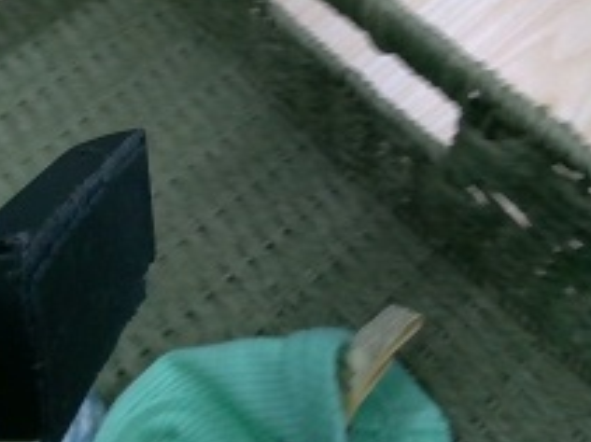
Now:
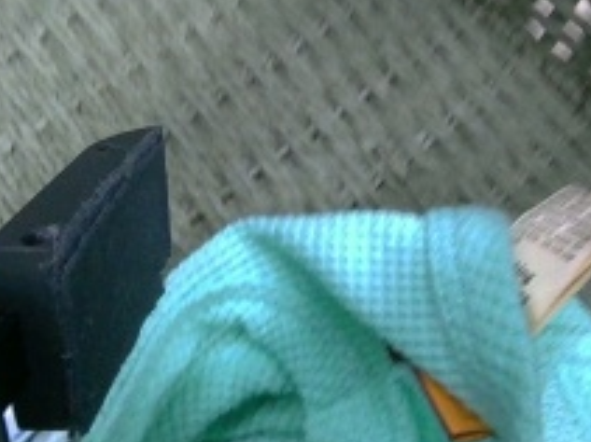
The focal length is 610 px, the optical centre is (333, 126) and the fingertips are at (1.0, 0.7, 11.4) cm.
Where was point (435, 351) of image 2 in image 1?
[292, 431]
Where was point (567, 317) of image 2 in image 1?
[409, 400]
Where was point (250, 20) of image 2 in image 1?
[180, 195]
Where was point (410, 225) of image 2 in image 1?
[276, 345]
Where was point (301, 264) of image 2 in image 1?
[210, 380]
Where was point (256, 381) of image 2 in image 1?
out of view
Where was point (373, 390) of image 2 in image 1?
out of view
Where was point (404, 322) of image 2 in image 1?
[272, 413]
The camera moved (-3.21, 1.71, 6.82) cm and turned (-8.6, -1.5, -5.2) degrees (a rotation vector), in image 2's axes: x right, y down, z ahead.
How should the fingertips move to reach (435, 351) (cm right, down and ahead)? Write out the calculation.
Same point in image 1: (292, 431)
Lens distortion: small
Without the rotation = (292, 431) rotated by (8.6, 1.5, 5.2) degrees = (288, 320)
Parallax in x = 288 − 435 = -147 px
Pixels from centre = 288 − 333 = -45 px
Depth = (focal length × move right − pixels from centre × move ahead) ÷ parallax = (610 × (-3.21) − (-45) × 6.82) ÷ (-147) = (-1958.1 − (-306.9)) ÷ (-147) = -1651.2 ÷ (-147) = 11.2 cm
Right of the camera = (x − centre x) × depth ÷ focal length = (435 − 333) × 11.2 ÷ 610 = 1.9 cm
Down from the camera = (y − centre y) × depth ÷ focal length = (351 − 126) × 11.2 ÷ 610 = 4.1 cm
Offset = (right, down, depth) − fingertips = (1.9, 4.1, 11.2) − (1.0, 0.7, 11.4) = (0.9, 3.4, -0.2) cm
Would the fingertips close on that exact spot? no
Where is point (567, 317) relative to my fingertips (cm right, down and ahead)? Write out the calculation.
Same point in image 1: (409, 400)
Lens distortion: small
Without the rotation = (409, 400) rotated by (8.6, 1.5, 5.2) degrees = (401, 303)
Parallax in x = 401 − 567 = -166 px
Pixels from centre = 401 − 333 = 68 px
Depth = (focal length × move right − pixels from centre × move ahead) ÷ parallax = (610 × (-3.21) − 68 × 6.82) ÷ (-166) = (-1958.1 − 463.76) ÷ (-166) = -2421.86 ÷ (-166) = 14.6 cm
Right of the camera = (x − centre x) × depth ÷ focal length = (567 − 333) × 14.6 ÷ 610 = 5.6 cm
Down from the camera = (y − centre y) × depth ÷ focal length = (317 − 126) × 14.6 ÷ 610 = 4.6 cm
Offset = (right, down, depth) − fingertips = (5.6, 4.6, 14.6) − (1.0, 0.7, 11.4) = (4.6, 3.9, 3.2) cm
Would the fingertips close on that exact spot? no
